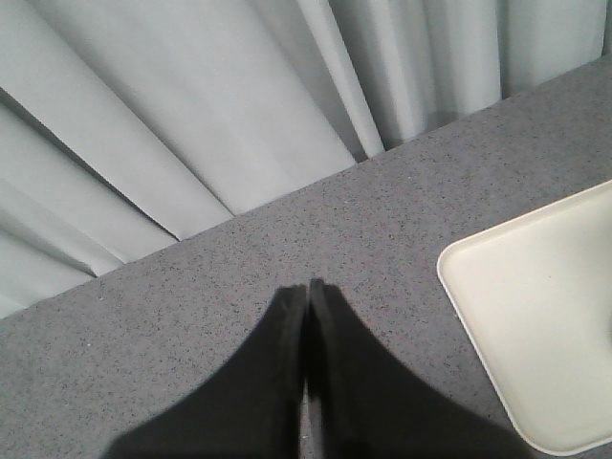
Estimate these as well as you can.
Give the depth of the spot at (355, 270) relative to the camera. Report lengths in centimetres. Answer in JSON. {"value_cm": 55.6}
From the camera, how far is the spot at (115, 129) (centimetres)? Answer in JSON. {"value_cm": 51.0}
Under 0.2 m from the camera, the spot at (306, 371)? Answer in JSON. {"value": true}
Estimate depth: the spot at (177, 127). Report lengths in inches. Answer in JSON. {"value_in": 22.1}
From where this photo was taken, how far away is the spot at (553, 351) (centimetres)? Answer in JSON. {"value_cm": 43.1}
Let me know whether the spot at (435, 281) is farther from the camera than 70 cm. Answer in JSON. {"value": false}
